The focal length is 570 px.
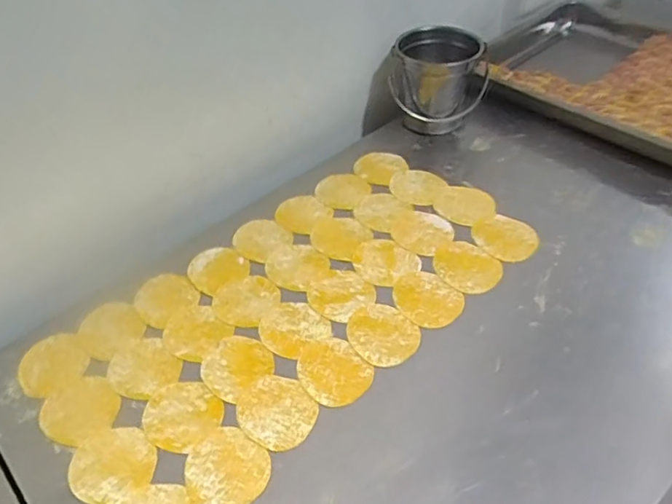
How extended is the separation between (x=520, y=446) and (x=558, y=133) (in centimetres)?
51.5

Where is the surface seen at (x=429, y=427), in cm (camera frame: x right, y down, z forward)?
(9.4, 17.7, 58.3)

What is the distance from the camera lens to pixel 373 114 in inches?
37.53

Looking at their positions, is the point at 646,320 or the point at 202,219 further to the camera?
the point at 202,219

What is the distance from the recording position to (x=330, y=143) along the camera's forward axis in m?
0.943

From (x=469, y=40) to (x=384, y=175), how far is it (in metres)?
0.270

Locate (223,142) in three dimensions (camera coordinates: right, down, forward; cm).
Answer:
(-16.1, -15.6, 80.8)

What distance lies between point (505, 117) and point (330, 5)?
1.380 feet

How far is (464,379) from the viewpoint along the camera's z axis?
619mm

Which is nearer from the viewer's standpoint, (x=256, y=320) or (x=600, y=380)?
(x=600, y=380)

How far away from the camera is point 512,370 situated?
623 mm

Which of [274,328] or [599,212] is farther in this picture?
[599,212]

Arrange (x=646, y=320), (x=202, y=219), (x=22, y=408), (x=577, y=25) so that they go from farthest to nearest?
(x=577, y=25)
(x=202, y=219)
(x=646, y=320)
(x=22, y=408)

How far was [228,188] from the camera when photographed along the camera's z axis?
2.791 feet

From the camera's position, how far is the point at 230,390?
619mm

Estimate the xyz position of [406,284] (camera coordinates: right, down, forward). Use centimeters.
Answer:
(8.7, 4.0, 71.5)

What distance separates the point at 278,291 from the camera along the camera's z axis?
71.3 cm

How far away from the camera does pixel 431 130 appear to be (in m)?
0.941

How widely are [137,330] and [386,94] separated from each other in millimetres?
535

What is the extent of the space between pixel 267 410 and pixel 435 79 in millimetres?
538

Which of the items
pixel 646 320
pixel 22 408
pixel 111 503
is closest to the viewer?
pixel 111 503

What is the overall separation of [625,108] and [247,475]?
0.776m

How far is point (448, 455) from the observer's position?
1.839 ft
